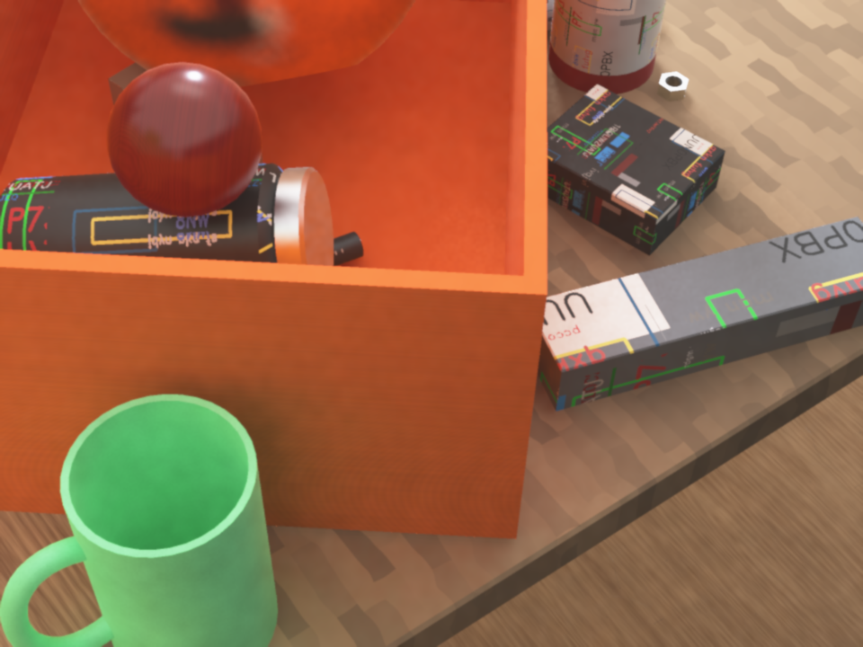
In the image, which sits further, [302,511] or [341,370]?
[302,511]

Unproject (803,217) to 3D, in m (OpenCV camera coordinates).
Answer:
(0.207, -0.059, 0.756)

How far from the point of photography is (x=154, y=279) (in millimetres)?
494

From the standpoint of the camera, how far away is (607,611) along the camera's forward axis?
1521mm

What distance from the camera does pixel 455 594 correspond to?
1.977 feet

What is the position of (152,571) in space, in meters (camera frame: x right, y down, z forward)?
(-0.101, 0.090, 0.491)

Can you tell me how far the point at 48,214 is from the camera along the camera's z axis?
24.65 inches

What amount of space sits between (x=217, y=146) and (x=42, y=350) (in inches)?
4.36

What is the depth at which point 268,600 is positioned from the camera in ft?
1.85

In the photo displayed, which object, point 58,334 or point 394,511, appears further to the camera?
point 394,511

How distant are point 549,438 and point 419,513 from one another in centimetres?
8.5

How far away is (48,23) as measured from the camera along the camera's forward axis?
32.74 inches

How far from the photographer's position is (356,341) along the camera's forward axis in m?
0.52

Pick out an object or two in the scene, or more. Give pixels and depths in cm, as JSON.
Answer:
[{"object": "ball", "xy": [183, 139], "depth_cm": 56.0}]

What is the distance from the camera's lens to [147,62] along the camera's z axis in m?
0.69

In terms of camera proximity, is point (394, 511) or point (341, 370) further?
point (394, 511)

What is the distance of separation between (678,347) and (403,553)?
6.61 inches

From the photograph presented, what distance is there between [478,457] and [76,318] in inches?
6.86
